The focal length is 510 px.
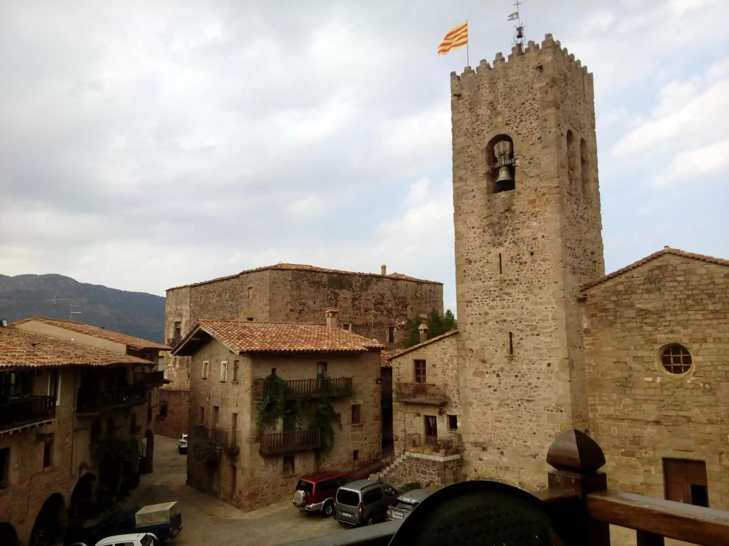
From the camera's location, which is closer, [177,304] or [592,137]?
[592,137]

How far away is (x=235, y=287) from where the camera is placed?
129 feet

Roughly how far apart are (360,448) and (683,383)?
15.3 metres

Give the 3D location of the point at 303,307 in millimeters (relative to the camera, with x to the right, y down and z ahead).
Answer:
(-4345, 2479, 36312)

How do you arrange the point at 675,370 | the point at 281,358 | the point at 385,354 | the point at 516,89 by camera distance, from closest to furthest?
the point at 675,370 < the point at 516,89 < the point at 281,358 < the point at 385,354

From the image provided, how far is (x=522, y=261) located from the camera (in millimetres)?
19078

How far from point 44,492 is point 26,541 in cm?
175

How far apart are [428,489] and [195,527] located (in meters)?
9.39

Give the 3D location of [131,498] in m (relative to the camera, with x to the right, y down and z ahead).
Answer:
(-11.24, 10.87, 24.61)

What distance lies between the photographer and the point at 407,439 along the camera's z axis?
77.4 feet

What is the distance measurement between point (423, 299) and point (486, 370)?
23.5m

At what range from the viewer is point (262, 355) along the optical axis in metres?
23.2

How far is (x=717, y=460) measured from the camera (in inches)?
598

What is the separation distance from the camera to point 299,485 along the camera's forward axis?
69.6ft

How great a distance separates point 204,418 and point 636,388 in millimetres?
20031

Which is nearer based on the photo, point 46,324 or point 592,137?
point 592,137

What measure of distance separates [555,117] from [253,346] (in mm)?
15541

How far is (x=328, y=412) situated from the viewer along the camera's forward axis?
24625 millimetres

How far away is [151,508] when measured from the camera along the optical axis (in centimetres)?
1847

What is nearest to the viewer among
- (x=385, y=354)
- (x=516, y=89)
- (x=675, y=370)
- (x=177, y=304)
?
(x=675, y=370)

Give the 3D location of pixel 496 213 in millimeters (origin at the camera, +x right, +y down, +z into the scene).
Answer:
(5157, -2316, 19906)

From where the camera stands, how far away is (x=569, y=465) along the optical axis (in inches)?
121
